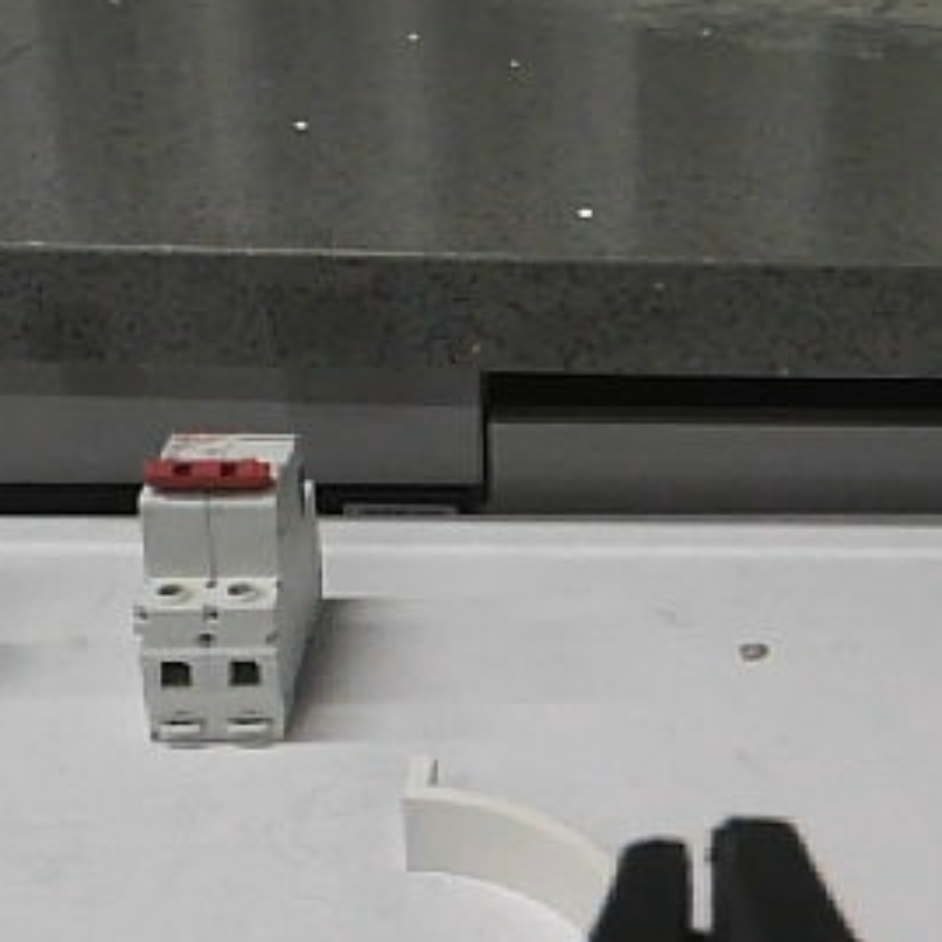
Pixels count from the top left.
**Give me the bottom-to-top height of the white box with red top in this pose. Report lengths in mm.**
71 mm.

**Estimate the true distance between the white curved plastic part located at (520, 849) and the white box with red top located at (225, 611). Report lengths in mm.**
104 mm.

